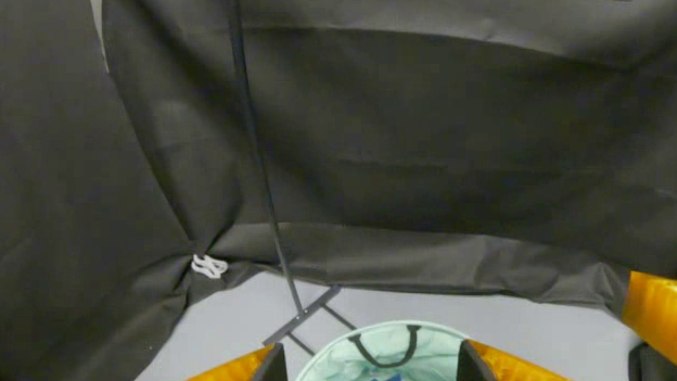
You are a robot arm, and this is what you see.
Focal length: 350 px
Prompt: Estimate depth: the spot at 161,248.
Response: 97.9 centimetres

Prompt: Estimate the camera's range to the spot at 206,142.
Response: 82.9 centimetres

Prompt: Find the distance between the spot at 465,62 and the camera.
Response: 53.0 centimetres

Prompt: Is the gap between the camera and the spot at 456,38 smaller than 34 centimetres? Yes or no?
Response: no

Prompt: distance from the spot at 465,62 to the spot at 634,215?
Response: 64.4 centimetres

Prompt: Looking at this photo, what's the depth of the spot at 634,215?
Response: 65.4 centimetres

